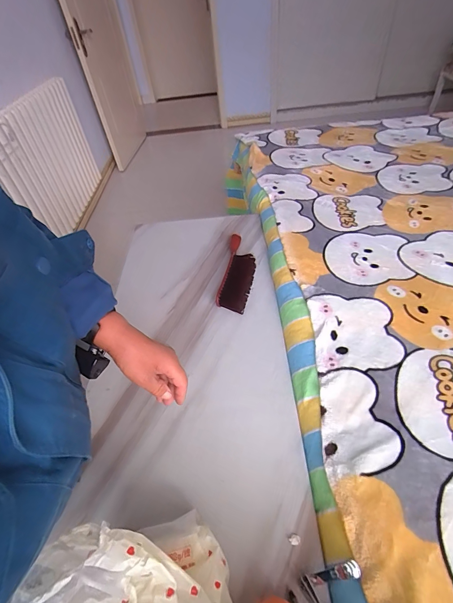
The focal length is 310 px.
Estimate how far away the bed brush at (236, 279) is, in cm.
78.0
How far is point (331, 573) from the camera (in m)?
0.374
